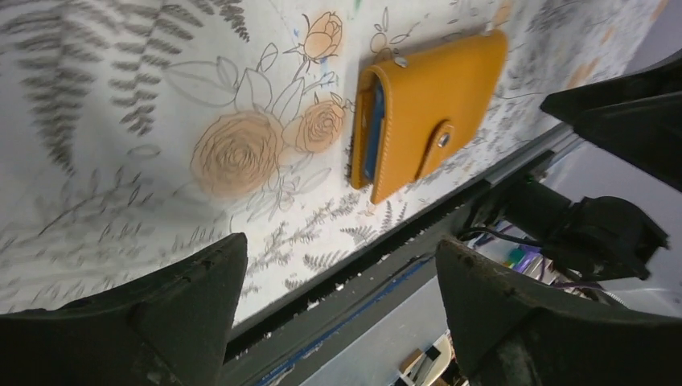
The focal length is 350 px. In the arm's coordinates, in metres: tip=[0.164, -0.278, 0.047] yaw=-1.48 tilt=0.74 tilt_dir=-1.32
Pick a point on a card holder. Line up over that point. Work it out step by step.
Card holder: pixel (439, 82)
Spot straight below the gripper: (286, 194)
Offset right in the image ≈ 0.084 m
Offset up in the image ≈ 0.039 m
Image right, in the arm's axes = (cos(yaw), sin(yaw)) = (cos(-1.48), sin(-1.48)) = (0.091, -0.996)
Image up, in the arm's axes = (-sin(yaw), cos(yaw)) = (0.996, 0.091)
Move = offset right * image right + offset up * image up = 0.084 * (0.091, -0.996) + 0.039 * (0.996, 0.091) = (0.046, -0.080) m
Target = tip + move = (0.164, -0.278) + (0.046, -0.080) = (0.210, -0.358) m
Distance to move = sqrt(0.046^2 + (-0.080)^2) = 0.092 m
Lined up before moving (within 0.02 m)? 0.092 >= 0.02, so no
